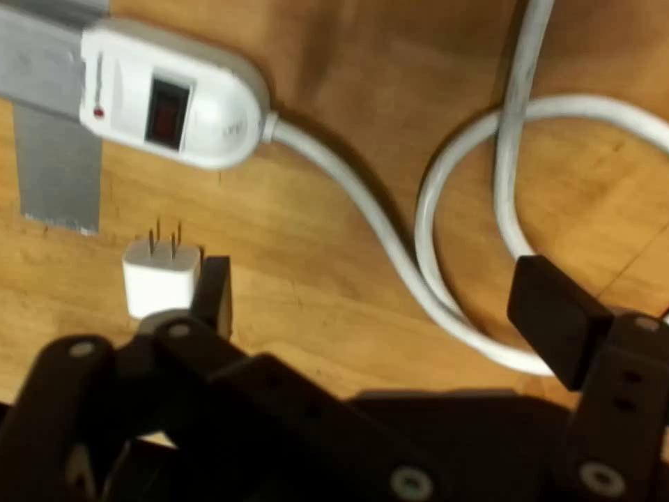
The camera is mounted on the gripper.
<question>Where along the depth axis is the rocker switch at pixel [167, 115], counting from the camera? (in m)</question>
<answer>0.226 meters</answer>
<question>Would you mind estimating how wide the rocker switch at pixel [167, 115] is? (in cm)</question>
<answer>1.6 centimeters</answer>
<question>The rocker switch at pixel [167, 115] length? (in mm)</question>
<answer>28 millimeters</answer>
